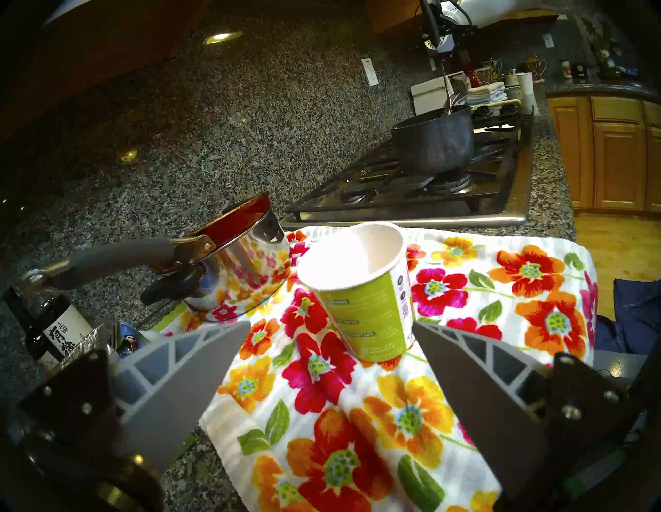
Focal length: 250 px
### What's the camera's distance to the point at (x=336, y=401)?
19 cm

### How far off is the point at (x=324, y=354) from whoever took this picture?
23 cm

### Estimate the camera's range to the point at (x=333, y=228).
46 cm

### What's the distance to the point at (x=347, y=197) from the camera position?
56 cm

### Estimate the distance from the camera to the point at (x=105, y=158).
40 cm

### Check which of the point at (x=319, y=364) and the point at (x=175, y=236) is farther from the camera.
the point at (x=175, y=236)

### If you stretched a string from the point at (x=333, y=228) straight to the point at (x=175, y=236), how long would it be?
34 cm

